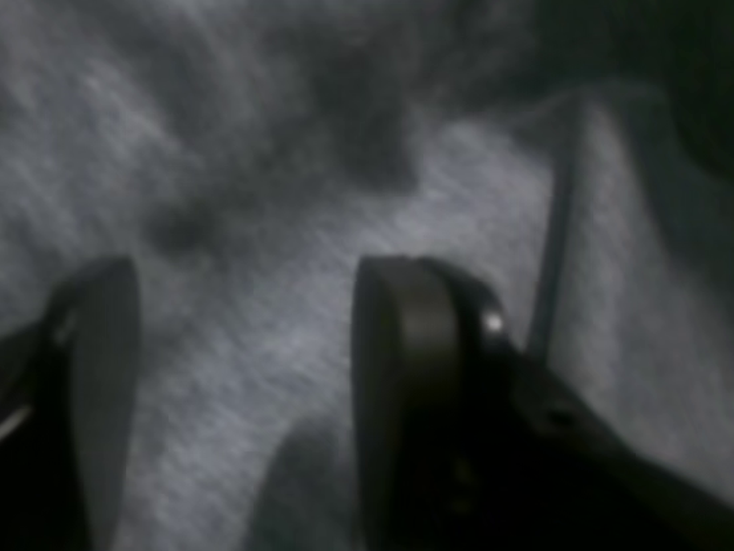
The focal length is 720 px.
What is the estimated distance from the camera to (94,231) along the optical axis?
12.1 cm

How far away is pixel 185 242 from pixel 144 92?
2.8cm

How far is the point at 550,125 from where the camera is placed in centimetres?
16.3

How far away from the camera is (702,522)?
0.065m

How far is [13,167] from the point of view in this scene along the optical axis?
117 millimetres

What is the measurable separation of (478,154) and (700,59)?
55 mm

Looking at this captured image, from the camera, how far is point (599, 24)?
169 mm

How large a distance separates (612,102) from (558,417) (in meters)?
0.106

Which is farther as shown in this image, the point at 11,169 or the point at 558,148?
the point at 558,148

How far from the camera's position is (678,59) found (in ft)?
0.564

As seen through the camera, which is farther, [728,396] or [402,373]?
[728,396]

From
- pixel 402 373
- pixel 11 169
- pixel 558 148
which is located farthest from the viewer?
pixel 558 148

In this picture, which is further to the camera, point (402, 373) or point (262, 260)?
point (262, 260)

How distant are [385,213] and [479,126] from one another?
1.25 inches

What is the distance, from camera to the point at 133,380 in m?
0.112

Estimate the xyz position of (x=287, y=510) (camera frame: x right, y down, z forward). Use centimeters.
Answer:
(-1.4, 4.0, 11.8)

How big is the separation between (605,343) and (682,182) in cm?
4.7

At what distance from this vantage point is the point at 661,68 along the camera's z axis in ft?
0.564

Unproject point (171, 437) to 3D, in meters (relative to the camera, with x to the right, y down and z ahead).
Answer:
(-0.033, 0.027, 0.116)

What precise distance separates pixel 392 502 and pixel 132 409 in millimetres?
48

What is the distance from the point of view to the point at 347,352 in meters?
0.126

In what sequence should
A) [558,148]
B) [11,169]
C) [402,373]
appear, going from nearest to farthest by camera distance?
[402,373]
[11,169]
[558,148]

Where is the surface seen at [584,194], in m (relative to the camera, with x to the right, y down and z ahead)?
(0.044, -0.016, 0.158)
